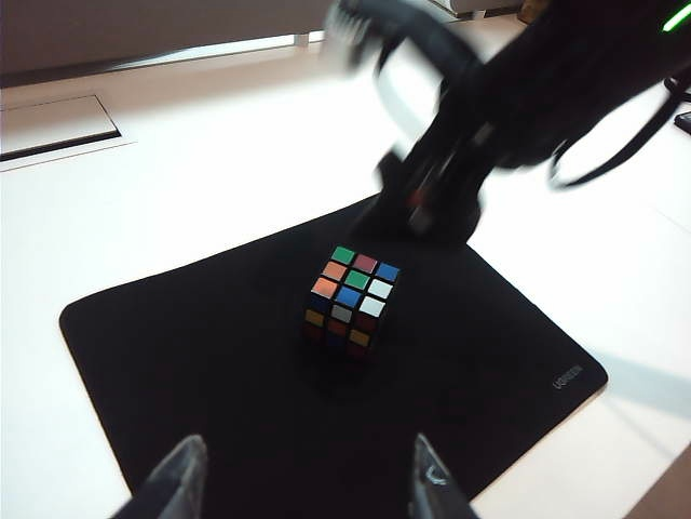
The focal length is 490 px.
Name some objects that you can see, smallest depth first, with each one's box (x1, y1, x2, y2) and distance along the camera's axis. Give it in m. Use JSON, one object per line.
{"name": "rubik's cube", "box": [303, 247, 399, 359], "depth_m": 0.361}
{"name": "black mouse pad", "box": [60, 201, 607, 519], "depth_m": 0.385}

